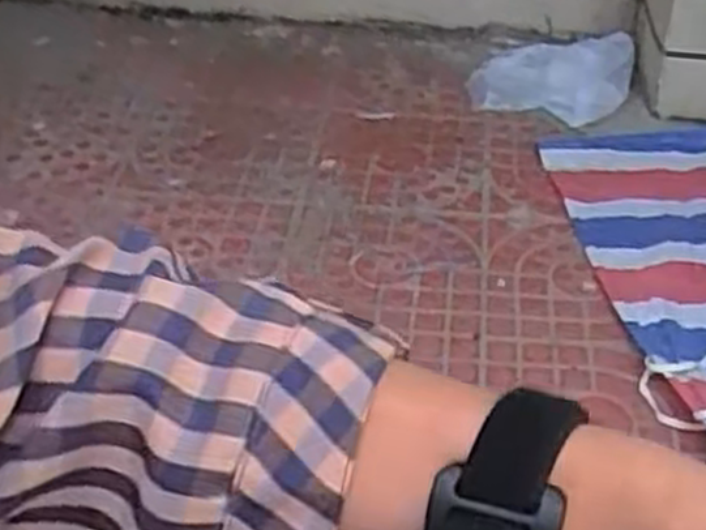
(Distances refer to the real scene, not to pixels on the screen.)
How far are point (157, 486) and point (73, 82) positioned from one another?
58.18 inches

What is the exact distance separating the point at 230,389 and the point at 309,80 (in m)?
1.415

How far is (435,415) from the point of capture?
0.266m

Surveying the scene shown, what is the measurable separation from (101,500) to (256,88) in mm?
1373

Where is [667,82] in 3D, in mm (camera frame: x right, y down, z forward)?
(472, -275, 1507)

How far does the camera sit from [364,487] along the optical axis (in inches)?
10.56

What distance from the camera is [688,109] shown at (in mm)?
1521

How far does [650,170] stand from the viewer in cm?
145.7

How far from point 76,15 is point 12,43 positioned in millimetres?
110

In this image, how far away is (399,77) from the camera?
170.5 centimetres

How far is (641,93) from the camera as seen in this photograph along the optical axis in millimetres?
1552

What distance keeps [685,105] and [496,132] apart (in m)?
0.293

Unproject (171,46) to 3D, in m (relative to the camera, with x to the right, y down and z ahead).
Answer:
(-0.281, -0.348, 1.703)

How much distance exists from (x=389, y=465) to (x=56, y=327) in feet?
0.315

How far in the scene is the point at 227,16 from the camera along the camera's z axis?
180.5 cm

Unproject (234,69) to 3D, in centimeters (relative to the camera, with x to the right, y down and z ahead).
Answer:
(-18.2, -30.9, 167.8)

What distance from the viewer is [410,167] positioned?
148.4 centimetres

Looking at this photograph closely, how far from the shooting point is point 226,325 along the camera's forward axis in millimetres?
291
